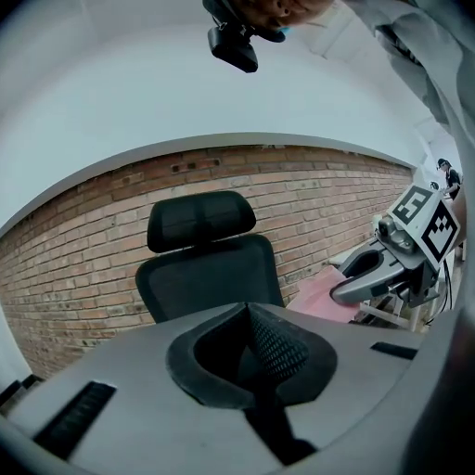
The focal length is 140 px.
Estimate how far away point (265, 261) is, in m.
0.625
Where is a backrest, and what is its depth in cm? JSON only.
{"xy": [214, 273], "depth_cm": 54.7}
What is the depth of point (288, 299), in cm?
76.4
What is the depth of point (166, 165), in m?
0.645
